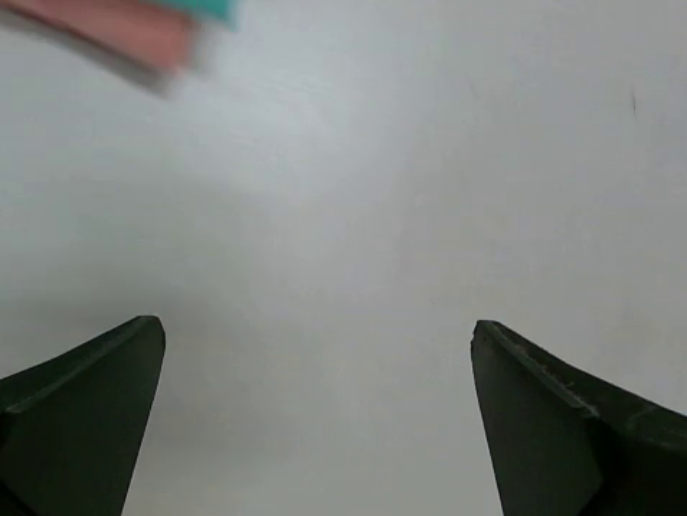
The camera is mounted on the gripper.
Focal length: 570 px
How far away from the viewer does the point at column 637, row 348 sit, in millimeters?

It's about 417 millimeters away.

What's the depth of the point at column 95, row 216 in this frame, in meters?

0.287 meters.

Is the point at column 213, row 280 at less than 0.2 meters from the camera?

No

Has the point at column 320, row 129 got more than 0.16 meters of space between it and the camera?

Yes

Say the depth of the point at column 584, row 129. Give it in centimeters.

37.6 centimeters or so.

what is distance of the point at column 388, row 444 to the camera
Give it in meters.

Close to 0.360 meters.

